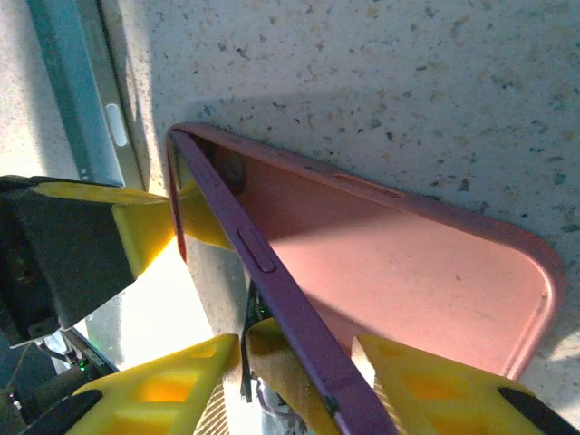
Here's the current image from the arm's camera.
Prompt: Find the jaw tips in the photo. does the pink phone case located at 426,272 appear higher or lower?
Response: The pink phone case located at 426,272 is higher in the photo.

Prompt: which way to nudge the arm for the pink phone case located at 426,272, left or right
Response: Confirmed: right.

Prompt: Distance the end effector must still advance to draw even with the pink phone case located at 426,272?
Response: 20 millimeters along the approach axis.

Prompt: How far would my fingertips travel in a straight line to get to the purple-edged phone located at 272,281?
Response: About 23 millimeters from the purple-edged phone located at 272,281.

